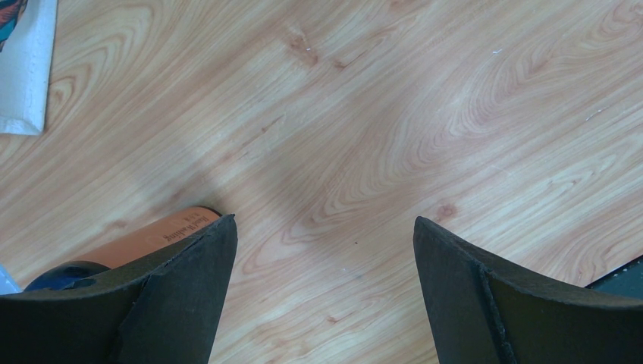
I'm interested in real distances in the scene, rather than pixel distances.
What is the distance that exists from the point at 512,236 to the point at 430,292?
174 mm

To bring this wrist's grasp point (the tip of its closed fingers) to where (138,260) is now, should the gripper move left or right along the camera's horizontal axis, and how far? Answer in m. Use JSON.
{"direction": "left", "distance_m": 0.053}

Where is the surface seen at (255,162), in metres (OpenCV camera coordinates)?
(-0.057, -0.018, 0.264)

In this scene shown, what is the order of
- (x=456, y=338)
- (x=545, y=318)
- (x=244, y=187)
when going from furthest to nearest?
1. (x=244, y=187)
2. (x=456, y=338)
3. (x=545, y=318)

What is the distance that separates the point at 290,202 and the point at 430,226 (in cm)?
15.5

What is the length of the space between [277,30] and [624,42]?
0.256 meters

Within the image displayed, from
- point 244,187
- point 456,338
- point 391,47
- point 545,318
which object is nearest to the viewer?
point 545,318

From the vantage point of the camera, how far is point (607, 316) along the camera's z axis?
0.048 meters

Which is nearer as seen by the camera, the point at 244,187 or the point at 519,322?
the point at 519,322

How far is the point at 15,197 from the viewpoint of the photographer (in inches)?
10.92

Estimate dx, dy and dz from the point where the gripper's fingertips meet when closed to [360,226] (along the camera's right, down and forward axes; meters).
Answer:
(0.028, 0.016, 0.117)

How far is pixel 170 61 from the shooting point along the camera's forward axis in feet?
0.840

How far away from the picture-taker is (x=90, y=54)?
0.258 meters

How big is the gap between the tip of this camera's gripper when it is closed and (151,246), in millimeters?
104

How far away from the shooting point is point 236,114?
0.259 meters

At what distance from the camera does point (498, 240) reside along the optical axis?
262 mm

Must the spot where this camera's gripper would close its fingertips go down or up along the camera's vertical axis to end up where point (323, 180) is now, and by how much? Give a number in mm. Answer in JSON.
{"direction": "up", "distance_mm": 21}

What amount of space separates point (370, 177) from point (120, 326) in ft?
0.698

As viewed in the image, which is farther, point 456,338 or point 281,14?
point 281,14

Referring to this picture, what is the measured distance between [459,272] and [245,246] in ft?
0.677

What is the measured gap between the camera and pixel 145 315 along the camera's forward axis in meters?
0.073

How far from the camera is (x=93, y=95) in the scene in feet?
0.861

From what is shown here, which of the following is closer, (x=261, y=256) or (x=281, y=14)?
(x=281, y=14)

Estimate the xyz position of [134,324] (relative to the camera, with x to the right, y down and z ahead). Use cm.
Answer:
(-4.1, 3.0, 6.9)

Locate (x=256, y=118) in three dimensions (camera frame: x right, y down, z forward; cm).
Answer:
(-5.6, -5.2, 25.9)

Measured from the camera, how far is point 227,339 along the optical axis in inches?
11.24

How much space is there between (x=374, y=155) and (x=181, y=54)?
171 mm
